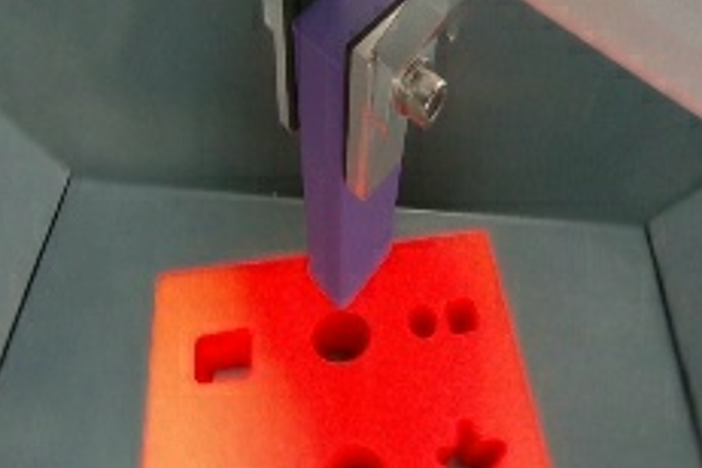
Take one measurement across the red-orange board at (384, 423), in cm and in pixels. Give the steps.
Real span ≈ 23.0 cm
Opposite edges: (147, 423), (539, 423)
Apparent span = 539 - 147 = 392 px
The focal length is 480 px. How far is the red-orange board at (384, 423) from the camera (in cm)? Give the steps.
Distance = focal length × real span / apparent span = 480 × 23.0 / 392 = 28.2 cm
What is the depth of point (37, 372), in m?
0.348
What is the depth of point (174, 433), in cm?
27.8
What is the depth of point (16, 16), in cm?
34.8
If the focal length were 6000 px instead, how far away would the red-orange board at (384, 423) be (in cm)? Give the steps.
Distance = focal length × real span / apparent span = 6000 × 23.0 / 392 = 352.0 cm
